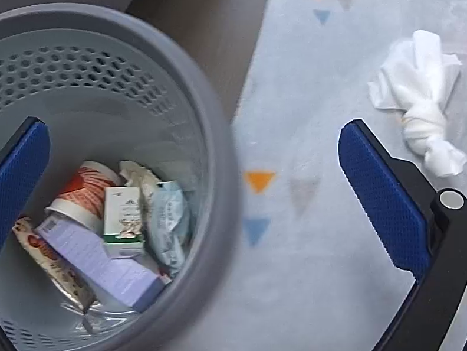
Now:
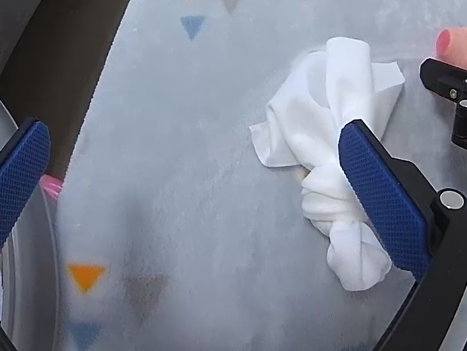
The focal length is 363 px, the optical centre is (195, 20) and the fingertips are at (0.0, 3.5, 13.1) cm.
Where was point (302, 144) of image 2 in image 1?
[404, 91]
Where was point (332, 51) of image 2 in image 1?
[417, 38]
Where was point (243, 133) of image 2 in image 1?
[362, 87]
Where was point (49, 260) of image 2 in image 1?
[237, 165]
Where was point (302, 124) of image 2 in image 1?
[403, 79]
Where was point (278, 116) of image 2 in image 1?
[387, 74]
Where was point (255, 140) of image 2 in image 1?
[370, 91]
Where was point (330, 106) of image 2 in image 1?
[420, 69]
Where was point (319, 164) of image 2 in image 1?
[417, 102]
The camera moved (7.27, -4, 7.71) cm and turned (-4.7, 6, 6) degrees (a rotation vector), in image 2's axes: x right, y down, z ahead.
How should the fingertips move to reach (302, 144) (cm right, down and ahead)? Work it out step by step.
Same point in image 1: (404, 91)
Lens distortion: noticeable, but triangulation still works here
With the camera's turn undone = (404, 91) rotated by (4.7, -6, -6) degrees = (359, 39)
Parallax in y = 39 - 144 = -105 px
Pixels from centre = 39 - 20 = 19 px
Depth = (focal length · move down - pixels from centre · move ahead) / parallax = (363 · (-4) - 19 · 7.71) / (-105) = (-1452 - 146.49) / (-105) = -1598.49 / (-105) = 15.2 cm
Right of the camera ≈ 4.8 cm
Down from the camera ≈ 5.6 cm
Offset = (right, down, depth) - fingertips = (4.8, 5.6, 15.2) - (0.0, 3.5, 13.1) = (4.8, 2.1, 2.1) cm
Between the fingers? no
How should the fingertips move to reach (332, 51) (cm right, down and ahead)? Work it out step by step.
Same point in image 1: (417, 38)
Lens distortion: noticeable, but triangulation still works here
With the camera's turn undone = (417, 38) rotated by (4.7, -6, -6) degrees = (367, -12)
Parallax in y = -12 - 51 = -63 px
Pixels from centre = -12 - 20 = -32 px
Depth = (focal length · move down - pixels from centre · move ahead) / parallax = (363 · (-4) - (-32) · 7.71) / (-63) = (-1452 - (-246.72)) / (-63) = -1205.28 / (-63) = 19.1 cm
Right of the camera ≈ 7.5 cm
Down from the camera ≈ 1.7 cm
Offset = (right, down, depth) - fingertips = (7.5, 1.7, 19.1) - (0.0, 3.5, 13.1) = (7.5, -1.8, 6.0) cm
Between the fingers? no
